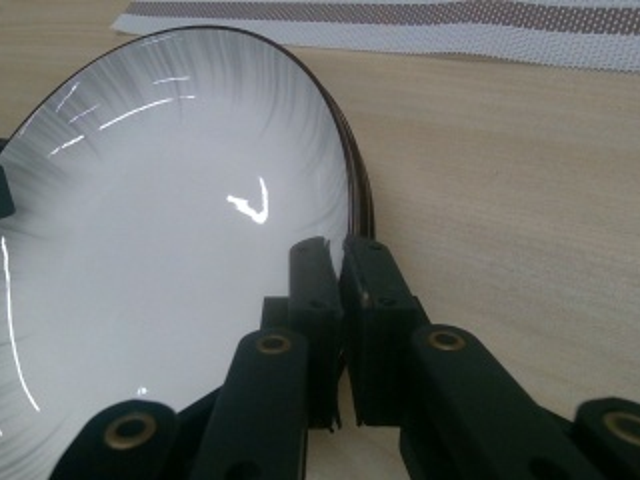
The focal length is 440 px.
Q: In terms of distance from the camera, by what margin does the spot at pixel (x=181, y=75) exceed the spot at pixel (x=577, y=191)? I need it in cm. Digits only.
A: 3.8
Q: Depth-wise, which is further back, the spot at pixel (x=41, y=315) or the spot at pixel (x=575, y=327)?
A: spot at pixel (x=41, y=315)
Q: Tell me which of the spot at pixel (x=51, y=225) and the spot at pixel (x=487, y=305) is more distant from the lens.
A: spot at pixel (x=51, y=225)
